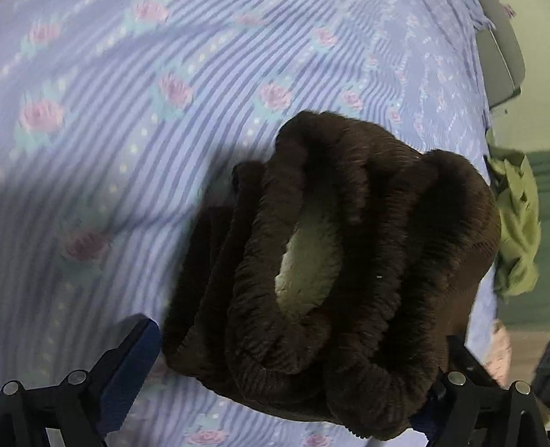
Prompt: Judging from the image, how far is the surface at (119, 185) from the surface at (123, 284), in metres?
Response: 0.046

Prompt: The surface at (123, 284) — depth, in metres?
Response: 0.111

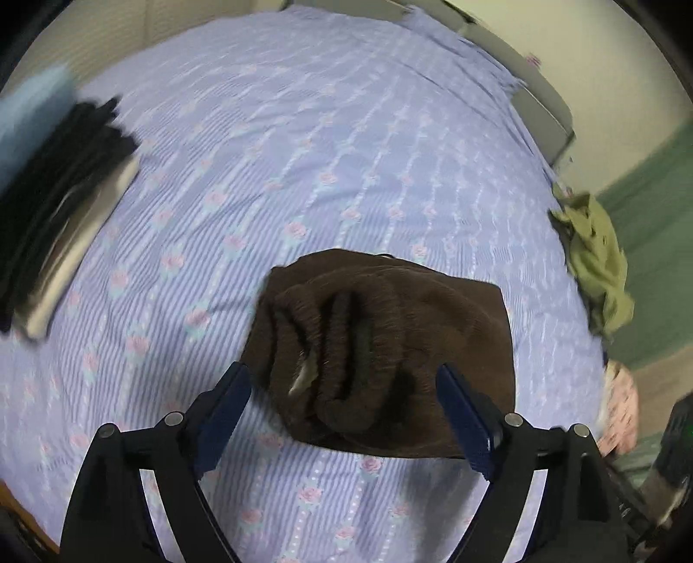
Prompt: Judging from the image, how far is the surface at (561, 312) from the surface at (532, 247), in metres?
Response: 0.176

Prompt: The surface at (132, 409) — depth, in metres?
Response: 0.170

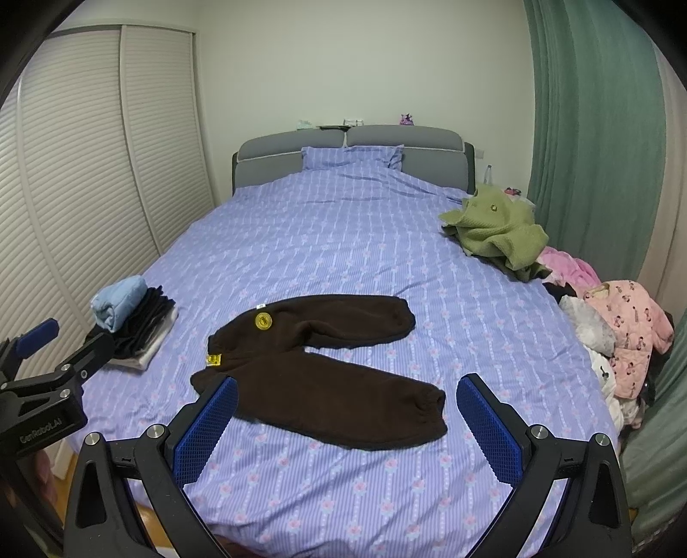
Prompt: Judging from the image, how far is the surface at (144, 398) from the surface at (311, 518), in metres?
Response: 0.480

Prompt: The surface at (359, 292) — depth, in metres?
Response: 0.742

